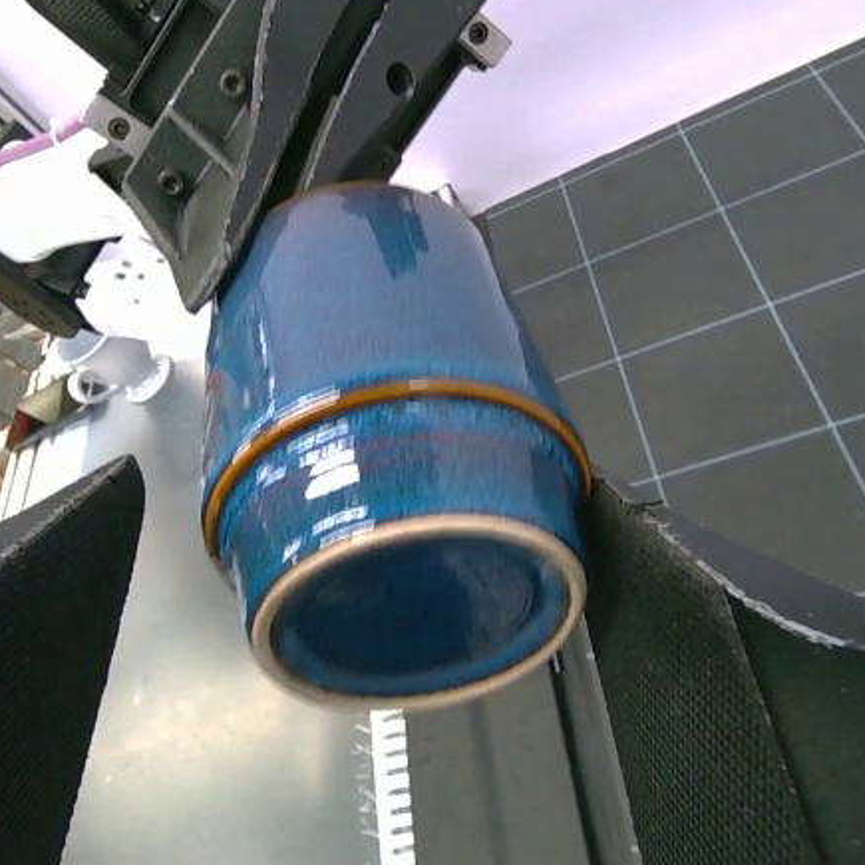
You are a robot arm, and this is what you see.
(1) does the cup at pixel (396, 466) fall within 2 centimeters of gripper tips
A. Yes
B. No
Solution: B
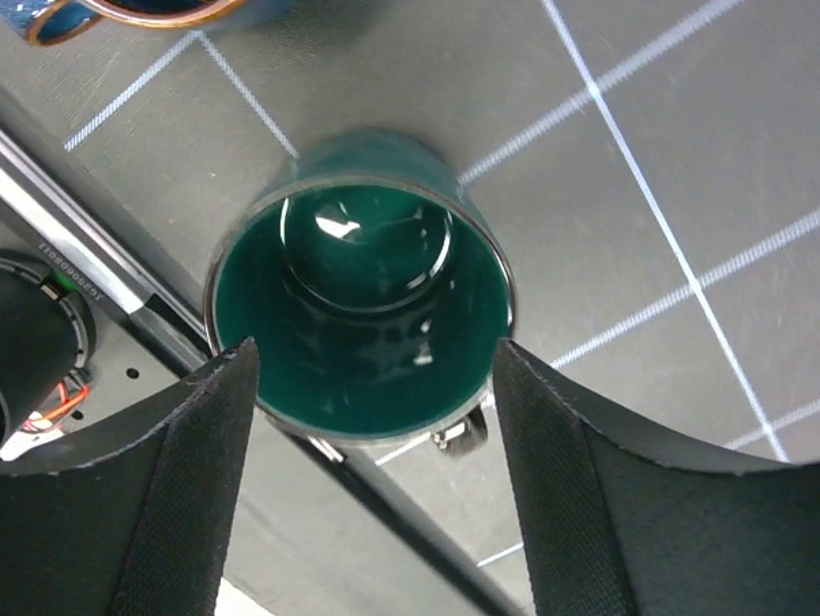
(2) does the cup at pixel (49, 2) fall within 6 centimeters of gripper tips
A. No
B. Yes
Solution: A
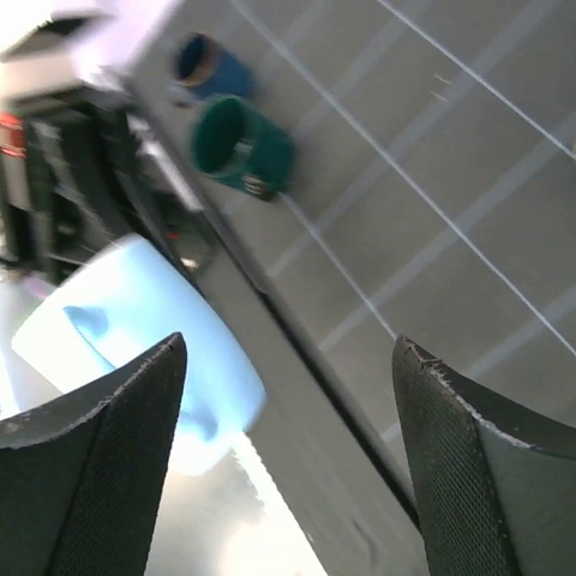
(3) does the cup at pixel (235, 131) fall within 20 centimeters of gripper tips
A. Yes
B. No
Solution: B
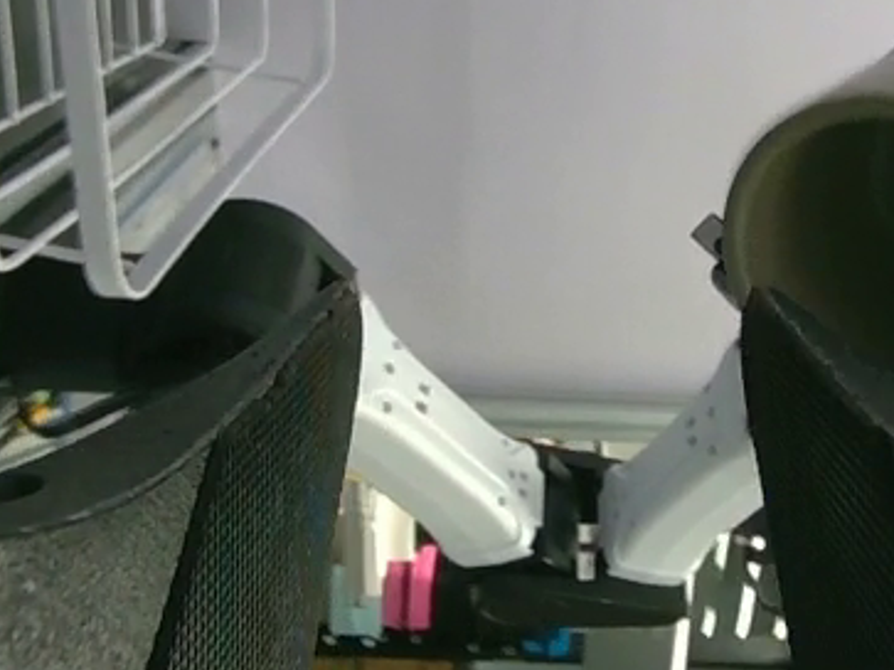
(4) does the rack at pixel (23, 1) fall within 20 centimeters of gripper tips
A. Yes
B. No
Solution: B
